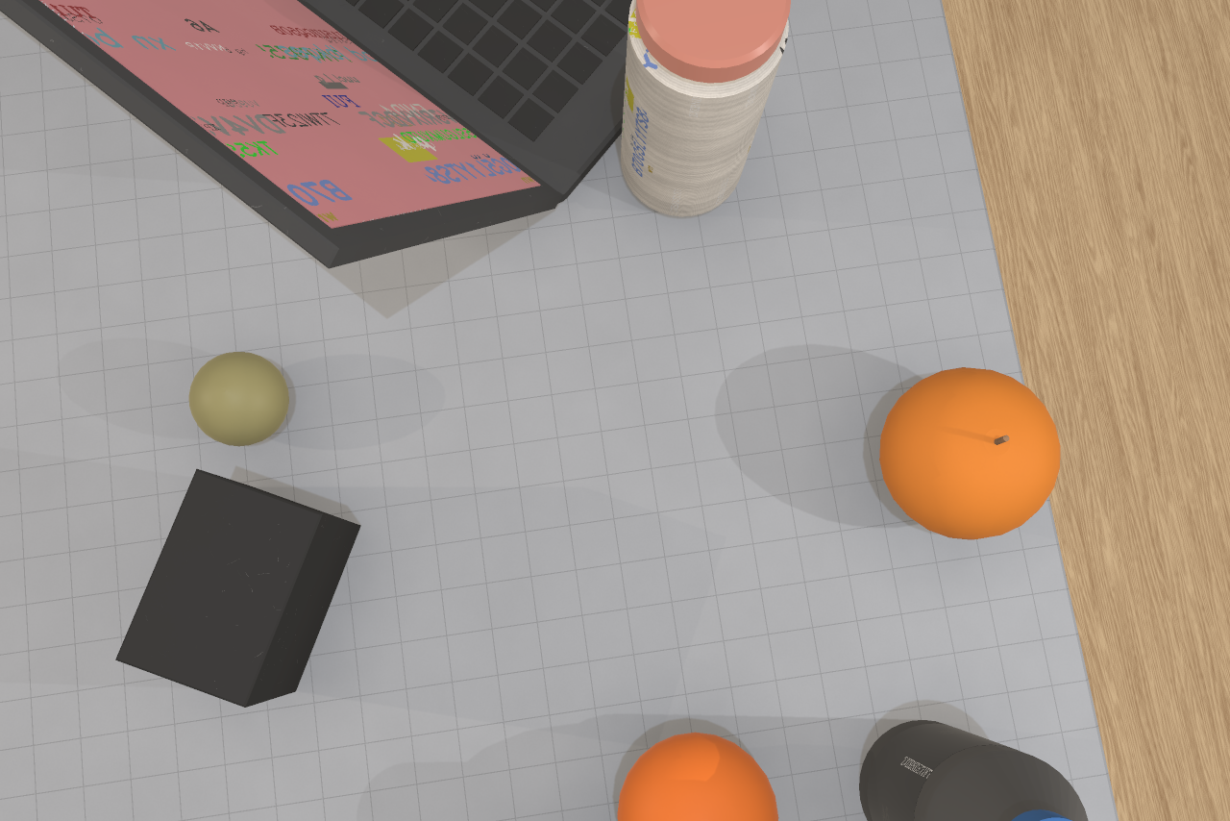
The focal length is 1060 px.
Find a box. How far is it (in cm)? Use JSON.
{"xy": [238, 592], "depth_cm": 41.7}
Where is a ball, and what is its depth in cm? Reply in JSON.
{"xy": [238, 398], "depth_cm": 46.1}
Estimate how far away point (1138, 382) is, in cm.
132.4
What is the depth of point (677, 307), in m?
0.515
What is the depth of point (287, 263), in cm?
51.5
